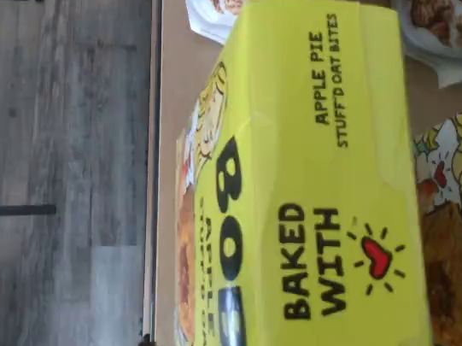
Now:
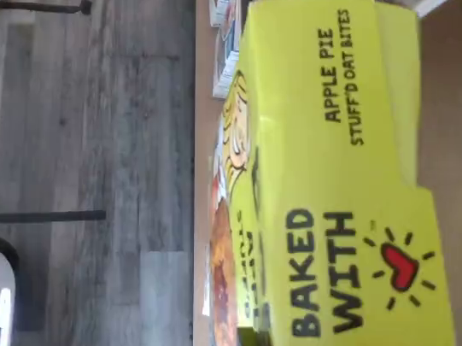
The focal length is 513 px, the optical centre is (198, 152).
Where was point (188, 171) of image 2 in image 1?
[143, 163]
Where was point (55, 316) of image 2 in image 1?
[1, 313]
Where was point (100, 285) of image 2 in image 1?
[49, 281]
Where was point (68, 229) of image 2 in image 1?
[16, 223]
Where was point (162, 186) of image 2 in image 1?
[116, 179]
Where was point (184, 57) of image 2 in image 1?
[141, 47]
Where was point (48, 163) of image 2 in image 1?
out of view
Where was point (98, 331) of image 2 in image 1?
[46, 328]
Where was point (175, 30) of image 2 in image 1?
[132, 19]
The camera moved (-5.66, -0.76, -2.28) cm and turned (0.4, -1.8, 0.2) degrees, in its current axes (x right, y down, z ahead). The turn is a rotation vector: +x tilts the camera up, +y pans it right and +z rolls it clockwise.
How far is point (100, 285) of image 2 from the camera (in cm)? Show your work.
Same point in image 1: (49, 281)
Lens distortion: small
Without the rotation = (49, 281) rotated by (-0.4, 1.8, -0.2) degrees = (67, 284)
Shift in x = 67 - 100 = -33 px
Pixels from centre = 67 - 198 = -131 px
Depth = (focal length * move right - pixels from centre * move ahead) / shift = (513 * (-5.66) - (-131) * (-2.28)) / (-33) = (-2903.58 - 298.68) / (-33) = -3202.26 / (-33) = 97.0 cm
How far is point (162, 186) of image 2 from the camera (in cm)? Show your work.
Same point in image 1: (116, 179)
Lens distortion: small
Without the rotation = (116, 179) rotated by (-0.4, 1.8, -0.2) degrees = (133, 183)
Shift in x = 133 - 162 = -29 px
Pixels from centre = 133 - 198 = -65 px
Depth = (focal length * move right - pixels from centre * move ahead) / shift = (513 * (-5.66) - (-65) * (-2.28)) / (-29) = (-2903.58 - 148.2) / (-29) = -3051.78 / (-29) = 105.2 cm
